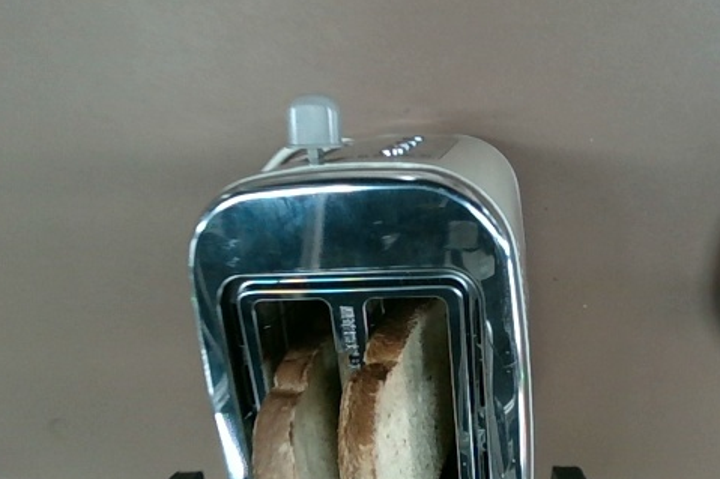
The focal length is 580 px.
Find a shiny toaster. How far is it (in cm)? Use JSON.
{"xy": [355, 228], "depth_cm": 24.3}
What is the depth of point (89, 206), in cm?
46.4
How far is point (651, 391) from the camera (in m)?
0.440
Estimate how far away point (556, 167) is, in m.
0.402
